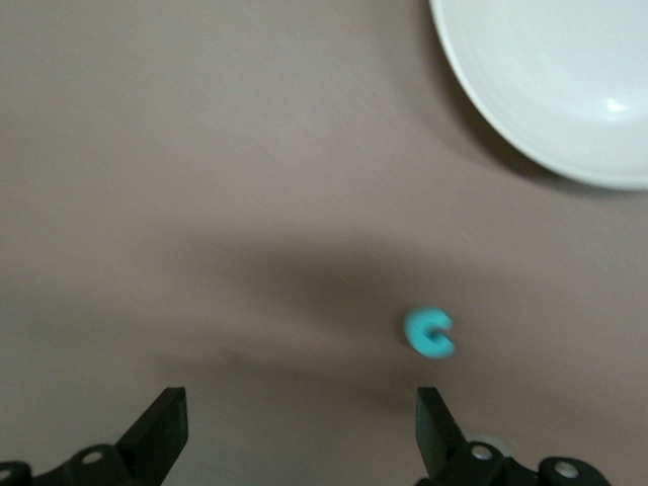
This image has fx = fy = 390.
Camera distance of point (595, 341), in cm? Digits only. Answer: 22.0
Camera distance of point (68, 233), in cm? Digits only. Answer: 20.7
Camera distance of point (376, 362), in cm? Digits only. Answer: 22.1
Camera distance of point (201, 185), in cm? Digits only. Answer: 20.3
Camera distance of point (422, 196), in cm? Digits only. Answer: 20.5
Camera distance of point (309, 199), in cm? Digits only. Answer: 20.5
